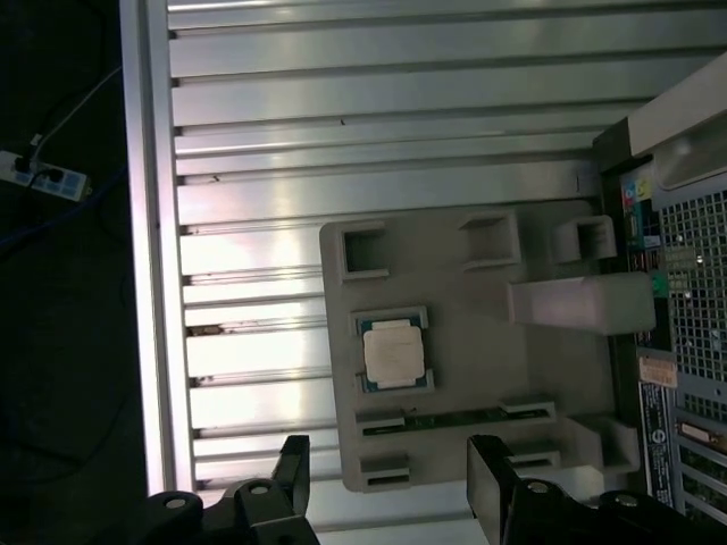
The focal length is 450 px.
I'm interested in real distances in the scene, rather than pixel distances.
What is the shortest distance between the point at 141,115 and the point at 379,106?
18.8 centimetres

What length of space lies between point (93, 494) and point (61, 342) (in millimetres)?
392

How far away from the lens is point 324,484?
13.70 inches

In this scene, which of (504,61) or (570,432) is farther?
(504,61)

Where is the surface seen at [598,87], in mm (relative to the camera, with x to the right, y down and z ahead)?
(192, -156, 362)

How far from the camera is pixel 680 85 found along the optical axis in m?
0.26

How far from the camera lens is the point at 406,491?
1.143ft

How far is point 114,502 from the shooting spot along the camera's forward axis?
1121mm

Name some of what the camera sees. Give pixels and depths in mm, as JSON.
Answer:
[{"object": "cpu", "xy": [394, 351], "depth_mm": 330}, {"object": "long memory stick", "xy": [450, 420], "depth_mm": 333}]

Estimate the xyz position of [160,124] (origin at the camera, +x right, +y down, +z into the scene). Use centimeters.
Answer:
(-15.9, -12.2, 35.3)

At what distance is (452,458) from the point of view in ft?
1.13

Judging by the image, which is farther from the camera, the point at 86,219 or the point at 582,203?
the point at 86,219

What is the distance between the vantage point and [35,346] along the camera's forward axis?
1.12 metres

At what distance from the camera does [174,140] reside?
354 millimetres

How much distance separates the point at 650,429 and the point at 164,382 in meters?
0.37

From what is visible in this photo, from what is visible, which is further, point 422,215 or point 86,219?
point 86,219

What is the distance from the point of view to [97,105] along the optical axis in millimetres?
1162

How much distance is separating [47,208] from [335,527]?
3.835 ft
